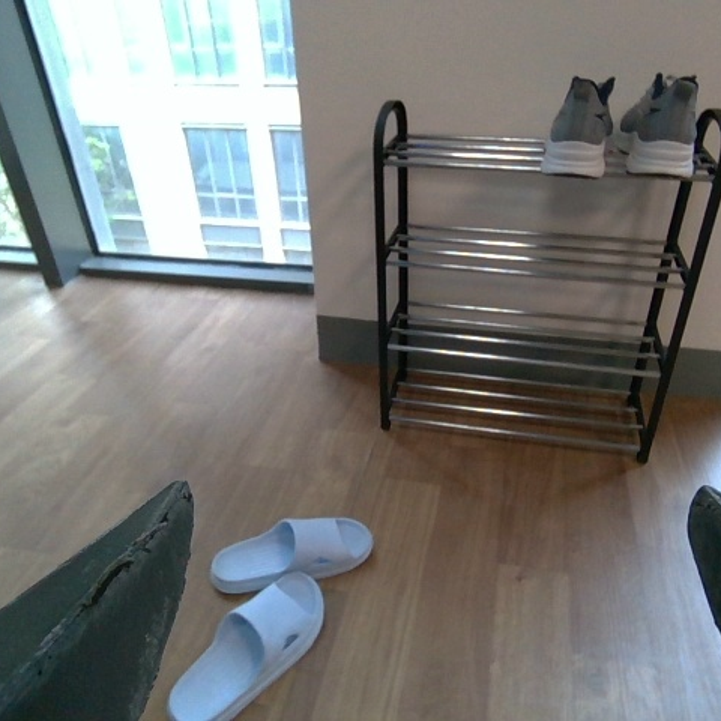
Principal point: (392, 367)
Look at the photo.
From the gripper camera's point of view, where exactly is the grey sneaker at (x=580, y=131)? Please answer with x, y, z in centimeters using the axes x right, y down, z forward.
(23.7, -29.8, 75.1)

